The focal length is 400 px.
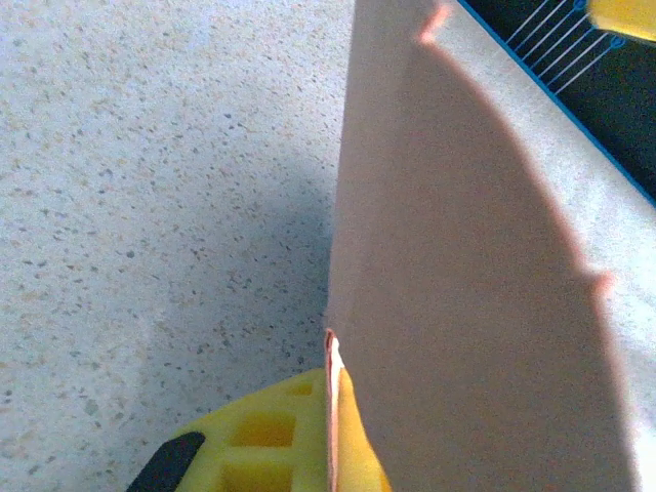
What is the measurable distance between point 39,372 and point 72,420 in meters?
0.021

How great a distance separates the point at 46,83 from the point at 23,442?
163 mm

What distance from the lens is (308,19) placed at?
0.346 meters

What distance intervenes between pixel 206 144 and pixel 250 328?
0.108 meters

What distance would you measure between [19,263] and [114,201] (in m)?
0.046

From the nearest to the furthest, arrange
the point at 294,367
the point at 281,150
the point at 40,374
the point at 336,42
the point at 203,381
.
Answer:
the point at 40,374, the point at 203,381, the point at 294,367, the point at 281,150, the point at 336,42

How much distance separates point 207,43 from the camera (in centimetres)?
26.6

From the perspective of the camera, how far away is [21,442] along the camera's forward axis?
12.8 centimetres

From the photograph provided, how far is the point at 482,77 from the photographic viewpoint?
483 millimetres

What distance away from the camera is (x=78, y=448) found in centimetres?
13.3

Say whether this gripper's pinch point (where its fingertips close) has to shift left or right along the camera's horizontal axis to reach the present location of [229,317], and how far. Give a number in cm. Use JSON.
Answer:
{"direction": "left", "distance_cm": 4.6}

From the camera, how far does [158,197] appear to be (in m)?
0.193

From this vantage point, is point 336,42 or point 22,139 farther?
point 336,42

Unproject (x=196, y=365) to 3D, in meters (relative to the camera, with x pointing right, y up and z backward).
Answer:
(-0.055, -0.050, -0.165)

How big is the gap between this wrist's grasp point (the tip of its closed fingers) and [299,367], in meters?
0.097

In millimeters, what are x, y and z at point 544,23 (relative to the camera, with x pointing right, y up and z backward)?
(319, 327, -580)

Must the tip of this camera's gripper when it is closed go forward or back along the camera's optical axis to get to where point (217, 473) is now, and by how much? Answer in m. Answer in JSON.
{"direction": "back", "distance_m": 0.037}

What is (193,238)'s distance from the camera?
19.2 cm

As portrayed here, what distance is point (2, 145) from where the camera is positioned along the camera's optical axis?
170mm

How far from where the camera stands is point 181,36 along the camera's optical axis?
258mm

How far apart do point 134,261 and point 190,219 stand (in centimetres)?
3.4

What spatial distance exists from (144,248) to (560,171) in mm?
453

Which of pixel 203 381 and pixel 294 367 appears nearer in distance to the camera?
pixel 203 381

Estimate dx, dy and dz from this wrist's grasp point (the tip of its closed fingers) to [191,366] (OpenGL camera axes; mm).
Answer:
(-58, -15, -70)

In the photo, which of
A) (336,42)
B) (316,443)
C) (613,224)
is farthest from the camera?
(613,224)

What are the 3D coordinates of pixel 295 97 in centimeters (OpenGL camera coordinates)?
(-2.3, 10.5, -28.3)

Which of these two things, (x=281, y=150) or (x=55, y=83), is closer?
(x=55, y=83)
